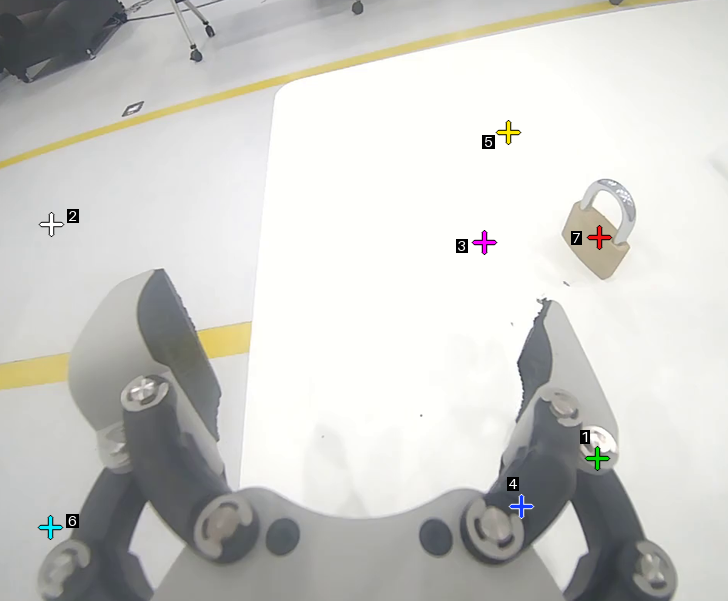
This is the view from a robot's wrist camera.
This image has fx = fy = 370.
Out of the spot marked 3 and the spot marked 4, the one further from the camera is the spot marked 3.
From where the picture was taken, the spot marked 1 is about 0.081 m away.
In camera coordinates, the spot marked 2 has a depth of 1.665 m.
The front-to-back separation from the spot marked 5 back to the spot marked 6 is 0.583 m.
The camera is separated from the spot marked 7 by 0.228 m.
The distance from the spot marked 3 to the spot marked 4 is 0.239 m.
